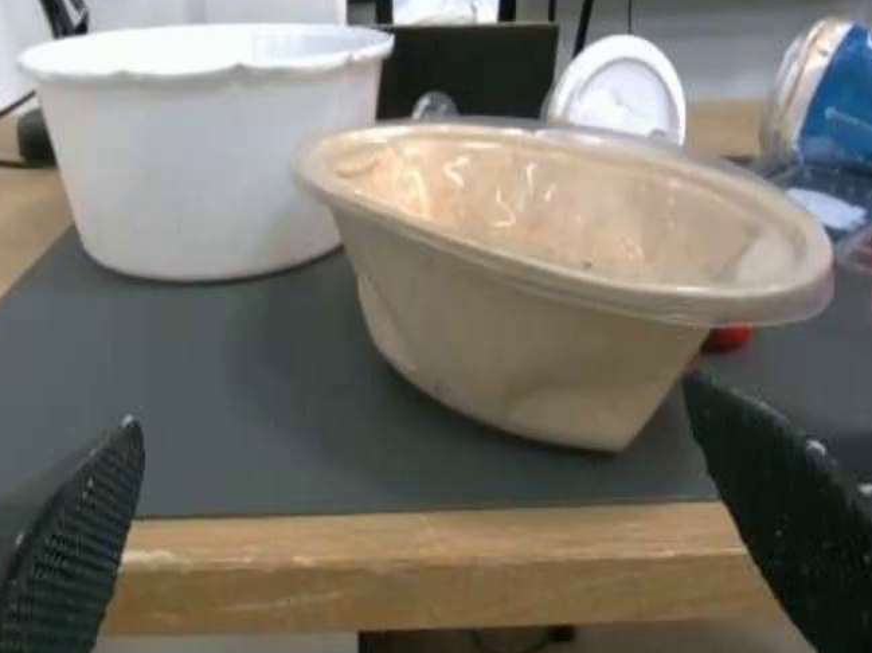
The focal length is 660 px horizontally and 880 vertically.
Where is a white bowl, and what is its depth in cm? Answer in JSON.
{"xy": [550, 273], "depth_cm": 18.5}
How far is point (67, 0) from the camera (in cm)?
63.3
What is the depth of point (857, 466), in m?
0.082
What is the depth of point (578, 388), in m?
0.216
